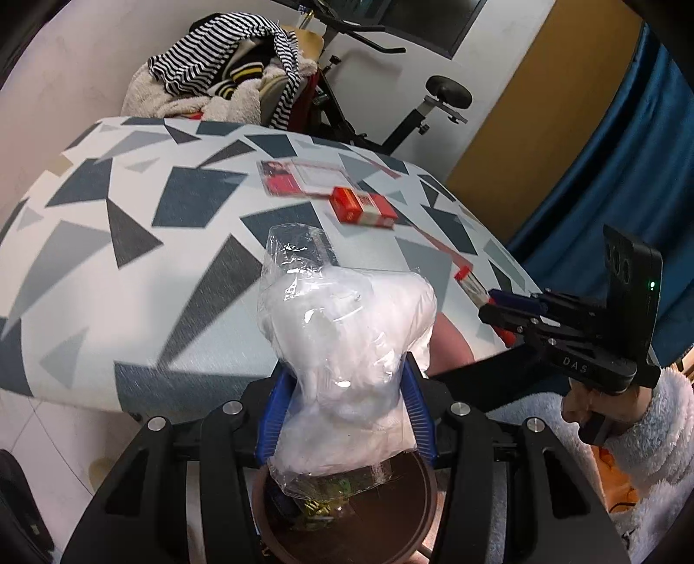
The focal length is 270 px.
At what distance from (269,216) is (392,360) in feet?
0.840

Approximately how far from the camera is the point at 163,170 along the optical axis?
28.6 cm

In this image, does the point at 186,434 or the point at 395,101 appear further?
the point at 395,101

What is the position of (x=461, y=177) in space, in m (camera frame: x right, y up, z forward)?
(0.364, 0.346, 0.729)

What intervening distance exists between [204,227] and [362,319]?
0.229 metres

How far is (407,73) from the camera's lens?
0.989 meters

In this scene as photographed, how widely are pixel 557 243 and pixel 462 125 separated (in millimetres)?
829

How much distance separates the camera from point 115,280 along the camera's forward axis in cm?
16.8

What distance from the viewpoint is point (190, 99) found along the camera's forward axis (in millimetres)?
567

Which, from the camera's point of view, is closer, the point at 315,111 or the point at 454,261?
the point at 454,261

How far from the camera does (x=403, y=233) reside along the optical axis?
15.63 inches

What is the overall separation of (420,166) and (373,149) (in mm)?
335

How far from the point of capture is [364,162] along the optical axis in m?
0.563

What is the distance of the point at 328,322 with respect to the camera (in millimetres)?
97

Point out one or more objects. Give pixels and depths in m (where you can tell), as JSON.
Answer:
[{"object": "round brown bin", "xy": [407, 516]}, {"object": "patterned table", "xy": [129, 269], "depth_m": 0.182}]

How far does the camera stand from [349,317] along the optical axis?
0.099 metres

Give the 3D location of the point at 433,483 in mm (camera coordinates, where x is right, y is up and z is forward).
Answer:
(133, -290, 305)
